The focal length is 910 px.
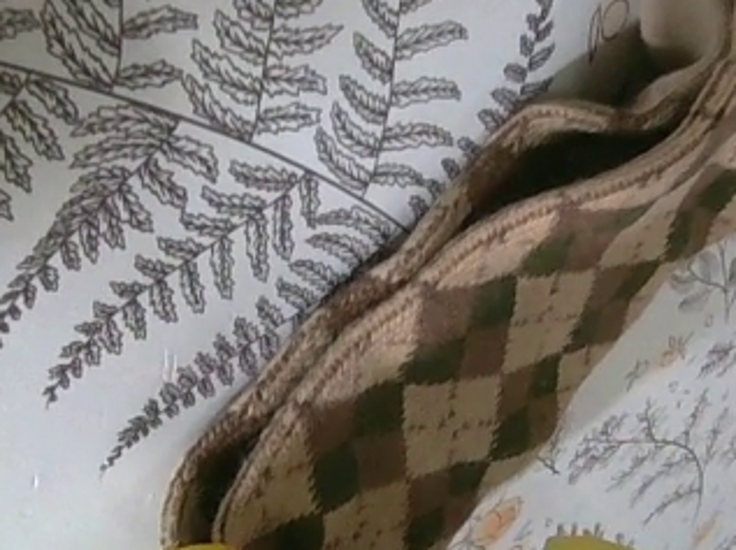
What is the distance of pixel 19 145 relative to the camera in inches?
3.81

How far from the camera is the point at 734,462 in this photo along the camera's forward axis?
1.202ft

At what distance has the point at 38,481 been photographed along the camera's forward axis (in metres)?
0.12

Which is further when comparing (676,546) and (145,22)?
(676,546)

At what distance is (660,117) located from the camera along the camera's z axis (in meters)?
0.15

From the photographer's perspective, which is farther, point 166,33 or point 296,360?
point 296,360

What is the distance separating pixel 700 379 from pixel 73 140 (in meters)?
0.23

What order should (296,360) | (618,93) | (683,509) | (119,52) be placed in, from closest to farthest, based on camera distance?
1. (119,52)
2. (296,360)
3. (618,93)
4. (683,509)

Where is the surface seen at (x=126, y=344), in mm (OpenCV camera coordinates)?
(-32, 9, 122)

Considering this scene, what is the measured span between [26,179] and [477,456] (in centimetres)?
10.8

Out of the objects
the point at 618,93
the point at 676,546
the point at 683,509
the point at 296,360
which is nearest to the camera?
the point at 296,360

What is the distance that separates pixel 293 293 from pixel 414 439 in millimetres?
41

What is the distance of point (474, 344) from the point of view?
16.0cm

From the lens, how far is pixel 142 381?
0.418ft

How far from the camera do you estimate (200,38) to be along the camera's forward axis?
4.10 inches

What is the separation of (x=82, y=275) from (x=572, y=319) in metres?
0.10

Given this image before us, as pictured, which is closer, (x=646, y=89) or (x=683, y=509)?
(x=646, y=89)

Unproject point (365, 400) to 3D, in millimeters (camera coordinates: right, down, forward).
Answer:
(0, 20, 149)

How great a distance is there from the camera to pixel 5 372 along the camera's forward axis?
0.365 ft

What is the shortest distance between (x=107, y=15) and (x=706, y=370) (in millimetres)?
238

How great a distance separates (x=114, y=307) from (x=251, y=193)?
2.3cm

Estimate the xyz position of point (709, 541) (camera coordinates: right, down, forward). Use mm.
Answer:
(155, 121, 411)

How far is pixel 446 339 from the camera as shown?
15.4cm
